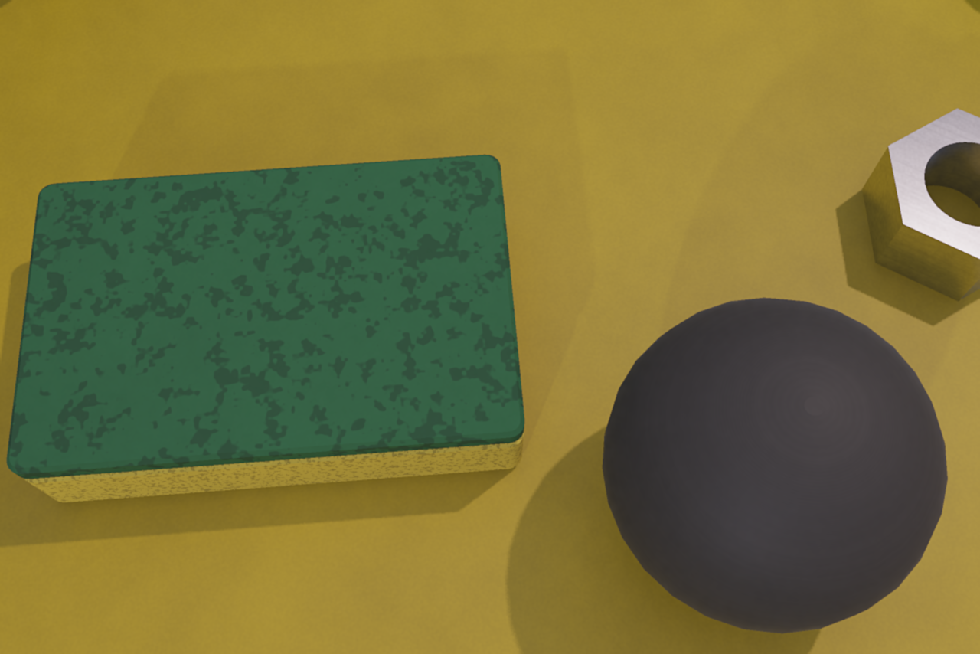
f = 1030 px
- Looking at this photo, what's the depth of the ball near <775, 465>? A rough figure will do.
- around 18 centimeters
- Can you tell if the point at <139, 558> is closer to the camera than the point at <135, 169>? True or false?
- true
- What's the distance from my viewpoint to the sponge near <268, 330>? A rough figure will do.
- around 23 centimeters
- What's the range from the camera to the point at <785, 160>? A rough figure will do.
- around 28 centimeters
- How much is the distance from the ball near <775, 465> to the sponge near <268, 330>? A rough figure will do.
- around 11 centimeters
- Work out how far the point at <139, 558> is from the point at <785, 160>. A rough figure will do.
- around 19 centimeters
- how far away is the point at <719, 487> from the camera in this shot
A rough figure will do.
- around 18 centimeters
